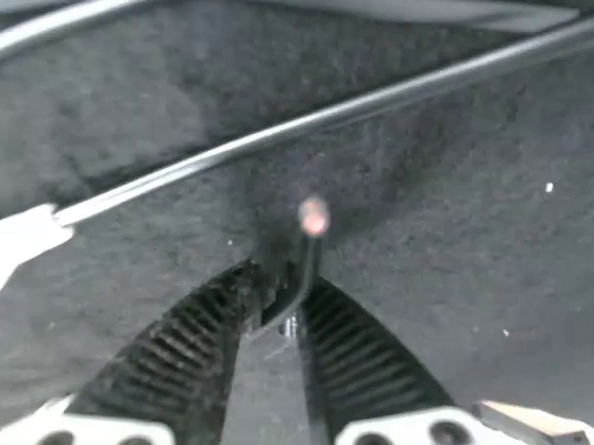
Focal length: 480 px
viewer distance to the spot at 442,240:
12 centimeters
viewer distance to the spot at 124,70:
9 centimeters
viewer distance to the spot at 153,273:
13 centimeters
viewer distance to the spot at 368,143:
10 centimeters
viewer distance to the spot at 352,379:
9 centimeters
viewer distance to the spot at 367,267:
13 centimeters
